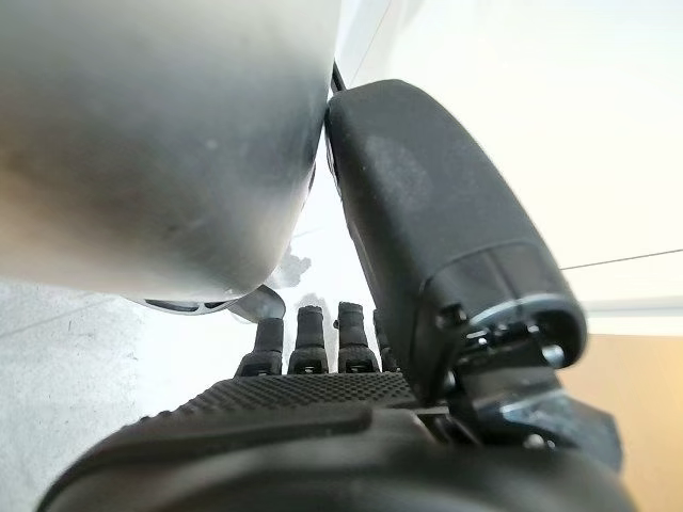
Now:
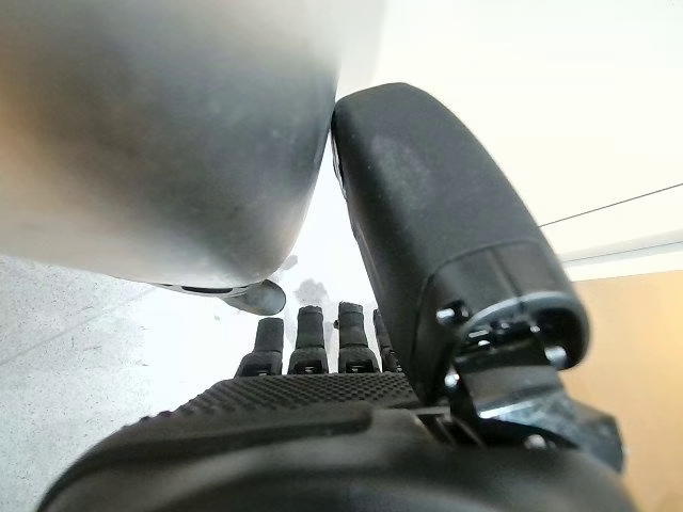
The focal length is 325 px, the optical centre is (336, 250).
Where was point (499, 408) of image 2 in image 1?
moved
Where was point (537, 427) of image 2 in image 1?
on the gripper
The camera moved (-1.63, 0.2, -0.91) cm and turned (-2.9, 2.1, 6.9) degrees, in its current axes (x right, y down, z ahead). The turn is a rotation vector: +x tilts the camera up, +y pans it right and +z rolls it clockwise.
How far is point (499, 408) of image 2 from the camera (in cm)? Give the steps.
In image 1: it moved, so can't triangulate
Estimated depth ≈ 4.6 cm
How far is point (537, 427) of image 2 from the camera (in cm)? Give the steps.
In image 1: it moves with the camera, so can't triangulate
Estimated depth ≈ 4.5 cm
